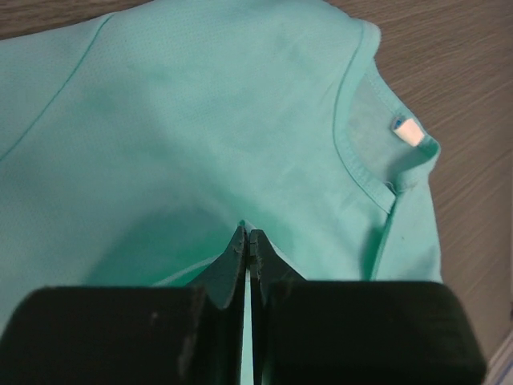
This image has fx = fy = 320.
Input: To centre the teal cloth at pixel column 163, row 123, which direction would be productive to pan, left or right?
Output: Left
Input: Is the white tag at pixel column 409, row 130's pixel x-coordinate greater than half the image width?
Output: Yes
